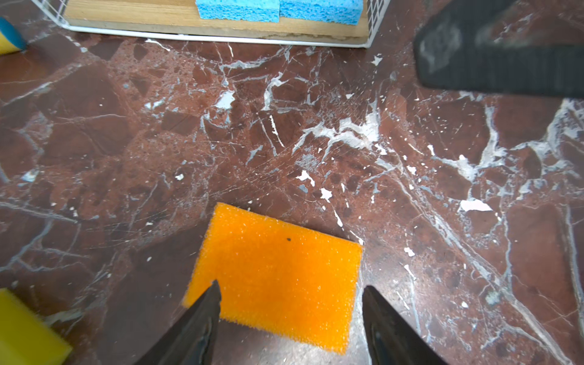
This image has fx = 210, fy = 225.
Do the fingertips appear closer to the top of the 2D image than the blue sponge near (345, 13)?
No
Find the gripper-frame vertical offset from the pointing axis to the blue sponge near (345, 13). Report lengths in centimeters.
Up 13.4 centimeters
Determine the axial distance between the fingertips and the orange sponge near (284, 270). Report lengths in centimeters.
Roughly 4.6 centimeters
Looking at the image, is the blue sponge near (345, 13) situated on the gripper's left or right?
Right
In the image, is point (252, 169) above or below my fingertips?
Above
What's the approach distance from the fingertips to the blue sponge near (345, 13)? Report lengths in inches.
Roughly 6.9 inches
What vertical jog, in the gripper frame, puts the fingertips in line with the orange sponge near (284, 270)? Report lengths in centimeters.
Down 3.4 centimeters
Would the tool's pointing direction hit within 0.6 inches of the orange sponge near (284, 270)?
No
